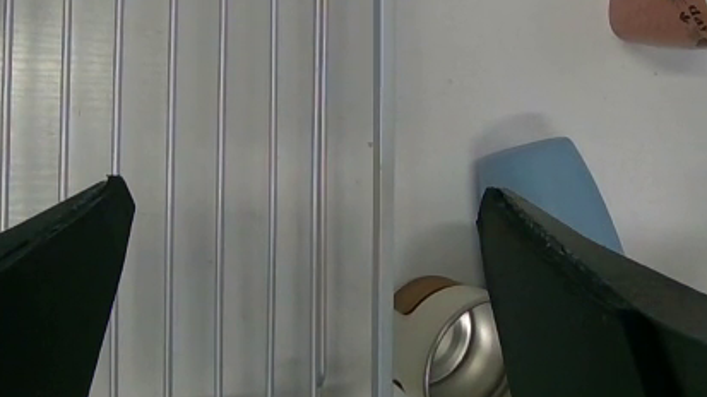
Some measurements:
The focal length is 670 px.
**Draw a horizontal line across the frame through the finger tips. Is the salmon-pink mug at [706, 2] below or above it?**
above

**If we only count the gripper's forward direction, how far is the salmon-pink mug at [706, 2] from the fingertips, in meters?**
0.197

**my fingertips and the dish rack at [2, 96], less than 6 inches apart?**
no

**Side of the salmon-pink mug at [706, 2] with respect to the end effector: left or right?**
right

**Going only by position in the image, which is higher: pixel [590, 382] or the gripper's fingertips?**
the gripper's fingertips

